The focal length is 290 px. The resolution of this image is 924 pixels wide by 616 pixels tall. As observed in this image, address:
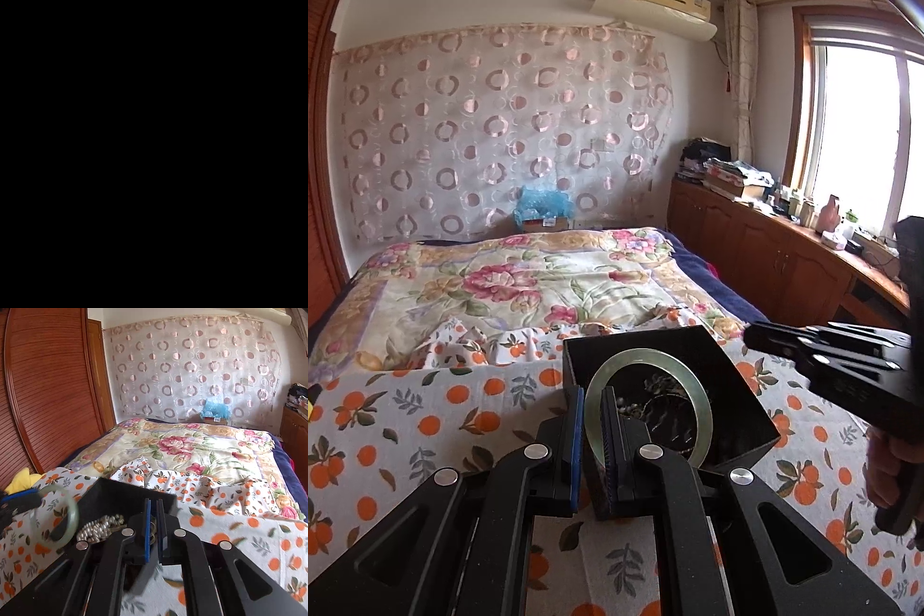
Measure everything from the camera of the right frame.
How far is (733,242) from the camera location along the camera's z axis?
5.345ft

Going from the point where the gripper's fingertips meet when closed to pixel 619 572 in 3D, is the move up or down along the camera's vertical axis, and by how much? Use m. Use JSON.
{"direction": "down", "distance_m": 0.122}

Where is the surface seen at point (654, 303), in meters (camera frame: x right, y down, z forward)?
(0.120, -0.014, 0.916)

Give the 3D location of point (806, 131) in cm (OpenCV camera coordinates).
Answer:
(127.5, -116.3, 134.6)

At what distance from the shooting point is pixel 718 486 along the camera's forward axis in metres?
0.067

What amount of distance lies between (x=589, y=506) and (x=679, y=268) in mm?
1104

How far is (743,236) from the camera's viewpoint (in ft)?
5.064

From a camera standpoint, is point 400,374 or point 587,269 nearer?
point 400,374

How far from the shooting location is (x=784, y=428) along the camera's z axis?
0.766ft

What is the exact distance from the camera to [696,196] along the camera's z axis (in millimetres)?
1868

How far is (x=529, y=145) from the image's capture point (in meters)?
1.613

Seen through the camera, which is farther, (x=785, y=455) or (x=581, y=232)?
(x=581, y=232)

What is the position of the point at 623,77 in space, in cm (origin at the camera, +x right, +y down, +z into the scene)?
(8.9, -155.1, 150.3)

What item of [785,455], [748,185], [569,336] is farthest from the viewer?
[748,185]

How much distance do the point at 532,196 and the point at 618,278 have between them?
3.720ft

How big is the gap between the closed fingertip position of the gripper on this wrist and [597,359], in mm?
103

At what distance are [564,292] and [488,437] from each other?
0.746 m

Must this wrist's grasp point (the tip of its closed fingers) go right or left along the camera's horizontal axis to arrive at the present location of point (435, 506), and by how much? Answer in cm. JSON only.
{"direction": "left", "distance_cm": 3.2}

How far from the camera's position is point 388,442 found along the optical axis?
16.5 centimetres

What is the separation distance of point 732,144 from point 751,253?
0.941 m

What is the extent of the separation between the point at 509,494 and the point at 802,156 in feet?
7.074

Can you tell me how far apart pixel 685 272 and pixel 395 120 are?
190.4cm

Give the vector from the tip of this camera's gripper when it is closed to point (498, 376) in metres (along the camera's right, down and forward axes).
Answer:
(-0.096, 0.022, 0.119)

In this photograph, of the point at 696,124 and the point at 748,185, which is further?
the point at 696,124

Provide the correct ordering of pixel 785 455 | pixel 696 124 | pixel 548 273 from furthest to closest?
pixel 696 124, pixel 548 273, pixel 785 455

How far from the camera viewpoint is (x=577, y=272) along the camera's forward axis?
1.054 m

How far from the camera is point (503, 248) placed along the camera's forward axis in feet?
3.751
